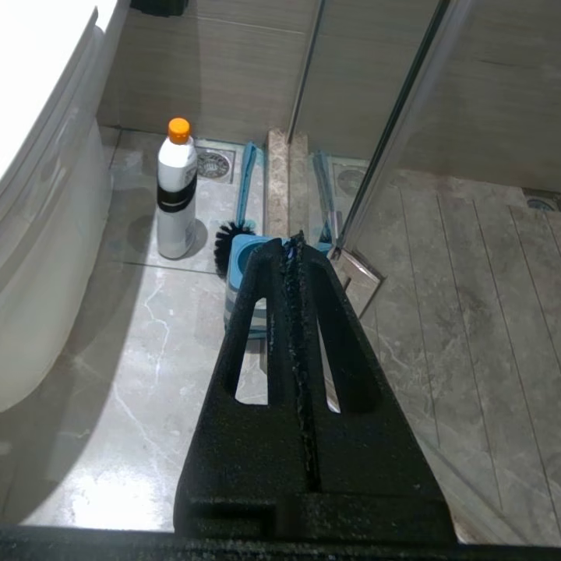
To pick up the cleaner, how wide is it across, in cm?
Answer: 6.1 centimetres.
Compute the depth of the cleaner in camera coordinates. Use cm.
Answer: 75.7 centimetres.
